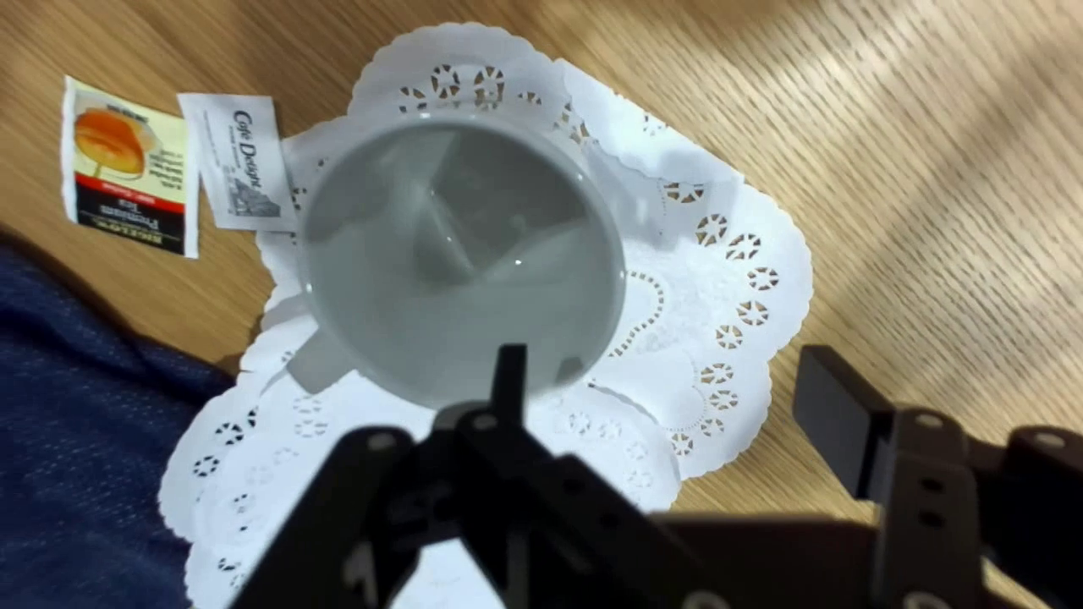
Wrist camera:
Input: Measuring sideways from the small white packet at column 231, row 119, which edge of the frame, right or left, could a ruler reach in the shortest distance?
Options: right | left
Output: left
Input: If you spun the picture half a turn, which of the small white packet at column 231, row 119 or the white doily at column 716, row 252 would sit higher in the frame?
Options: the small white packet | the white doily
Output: the white doily
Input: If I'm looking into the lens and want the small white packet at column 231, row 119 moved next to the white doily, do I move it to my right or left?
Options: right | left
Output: left
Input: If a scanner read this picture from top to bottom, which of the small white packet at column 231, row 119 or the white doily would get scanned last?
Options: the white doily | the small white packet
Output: the white doily
